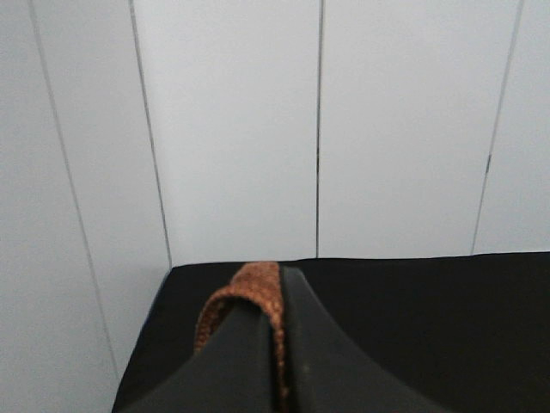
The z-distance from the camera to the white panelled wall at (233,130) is 0.926 m.
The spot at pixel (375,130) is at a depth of 0.973 m.
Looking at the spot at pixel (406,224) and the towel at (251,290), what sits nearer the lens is the towel at (251,290).
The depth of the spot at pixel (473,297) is 0.947 m.
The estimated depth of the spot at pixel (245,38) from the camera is 0.841 m.
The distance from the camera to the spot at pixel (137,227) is 0.843 m.
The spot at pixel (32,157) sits 0.494 m from the camera.
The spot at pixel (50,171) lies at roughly 0.533 m from the camera.
